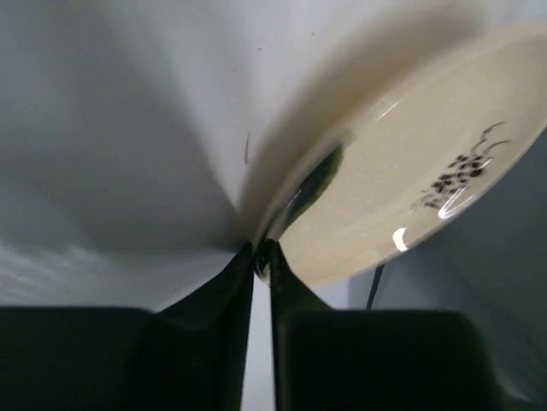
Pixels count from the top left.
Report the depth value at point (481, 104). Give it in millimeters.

About 153 millimeters from the camera.

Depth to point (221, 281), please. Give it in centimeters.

Estimated at 9.7 centimeters.

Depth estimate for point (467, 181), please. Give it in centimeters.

It's 19.3 centimeters away.

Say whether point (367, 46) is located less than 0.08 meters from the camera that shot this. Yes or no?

no

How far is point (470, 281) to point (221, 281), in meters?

About 0.187 meters apart.

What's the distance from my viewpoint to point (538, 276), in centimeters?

Point (538, 276) sits about 19.5 centimeters away.

